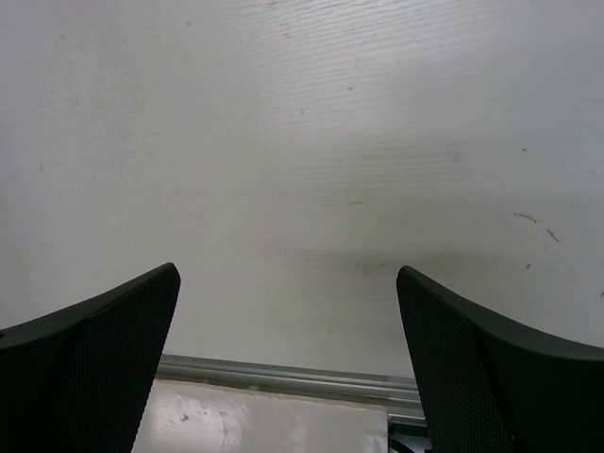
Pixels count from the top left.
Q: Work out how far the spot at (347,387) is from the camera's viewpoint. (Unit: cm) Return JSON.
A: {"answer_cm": 34}
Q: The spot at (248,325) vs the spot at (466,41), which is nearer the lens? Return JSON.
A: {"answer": "spot at (466,41)"}
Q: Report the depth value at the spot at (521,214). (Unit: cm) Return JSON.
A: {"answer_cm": 25}
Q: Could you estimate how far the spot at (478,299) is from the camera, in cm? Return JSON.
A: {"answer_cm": 28}
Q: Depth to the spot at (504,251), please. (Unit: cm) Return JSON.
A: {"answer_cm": 26}
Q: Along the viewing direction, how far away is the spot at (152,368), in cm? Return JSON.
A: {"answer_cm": 13}
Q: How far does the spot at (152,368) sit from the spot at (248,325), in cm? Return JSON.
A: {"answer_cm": 22}
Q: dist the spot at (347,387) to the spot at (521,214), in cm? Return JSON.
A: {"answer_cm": 21}
